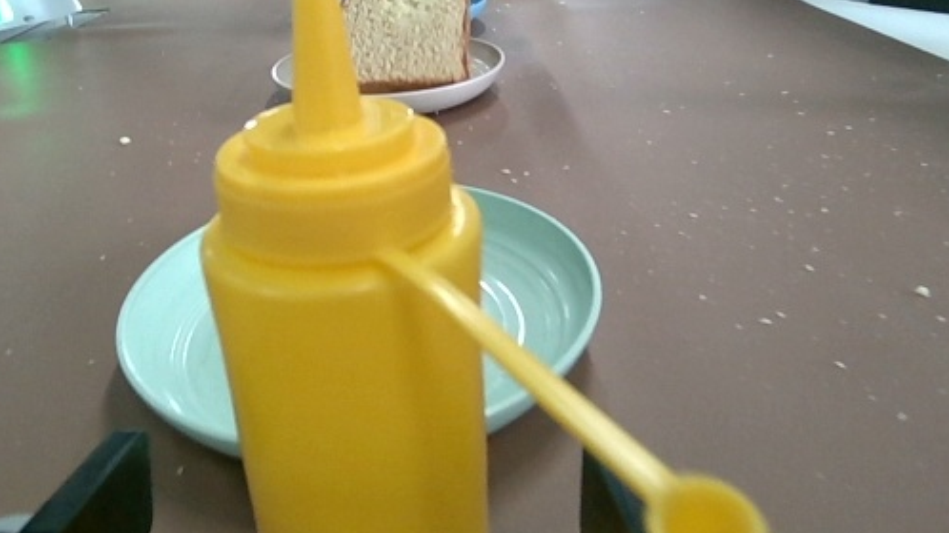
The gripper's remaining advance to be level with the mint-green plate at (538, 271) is 17.7 cm.
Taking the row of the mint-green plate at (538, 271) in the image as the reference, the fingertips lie below it.
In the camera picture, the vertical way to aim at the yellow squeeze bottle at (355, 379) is up.
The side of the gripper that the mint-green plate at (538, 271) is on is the right.
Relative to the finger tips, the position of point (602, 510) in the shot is lower.
